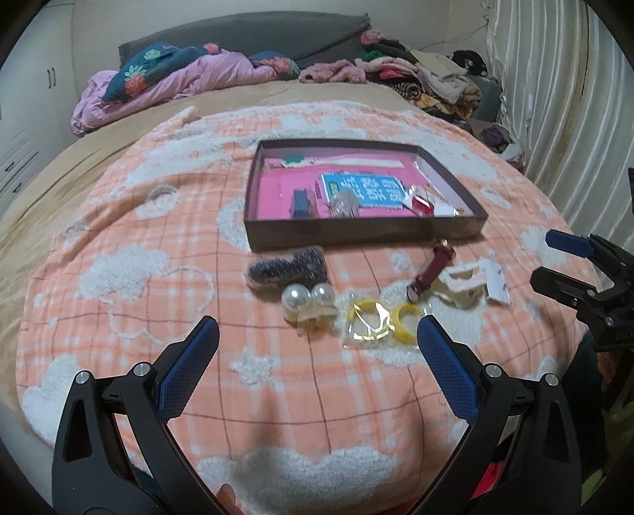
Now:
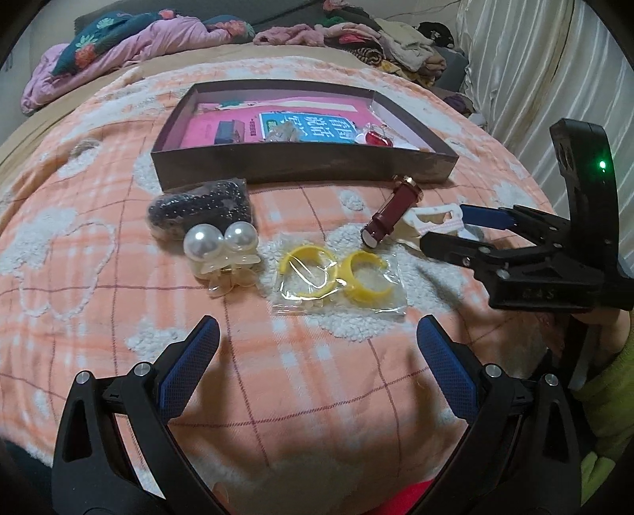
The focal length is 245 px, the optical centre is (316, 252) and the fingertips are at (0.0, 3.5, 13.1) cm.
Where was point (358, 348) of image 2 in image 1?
[400, 373]
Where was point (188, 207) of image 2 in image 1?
[282, 270]
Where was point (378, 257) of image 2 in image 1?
[418, 308]
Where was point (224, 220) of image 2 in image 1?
[309, 280]
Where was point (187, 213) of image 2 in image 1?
[281, 274]
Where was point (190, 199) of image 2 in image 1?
[283, 264]
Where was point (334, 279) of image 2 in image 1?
[386, 325]
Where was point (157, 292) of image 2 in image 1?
[255, 330]
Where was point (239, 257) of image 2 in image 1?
[322, 309]
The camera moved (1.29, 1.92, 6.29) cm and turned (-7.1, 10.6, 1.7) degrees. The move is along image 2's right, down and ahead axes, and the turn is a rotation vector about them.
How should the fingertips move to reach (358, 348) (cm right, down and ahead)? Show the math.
Match in image 1: (400, 373)
Lens distortion: too large to triangulate
Depth ~ 13.2 cm
Right of the camera ~ 2.4 cm
Down from the camera ~ 5.6 cm
From the fingertips = (right, down, depth) - fingertips = (2.4, 5.6, 13.2) - (0.0, 3.5, 13.1) = (2.4, 2.1, 0.1) cm
Between the fingers? no
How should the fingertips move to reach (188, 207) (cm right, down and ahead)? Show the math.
Match in image 1: (282, 270)
Lens distortion: too large to triangulate
Depth ~ 13.5 cm
Right of the camera ~ -7.9 cm
Down from the camera ~ -2.8 cm
From the fingertips = (right, down, depth) - fingertips = (-7.9, -2.8, 13.5) - (0.0, 3.5, 13.1) = (-7.9, -6.3, 0.4) cm
Between the fingers? no
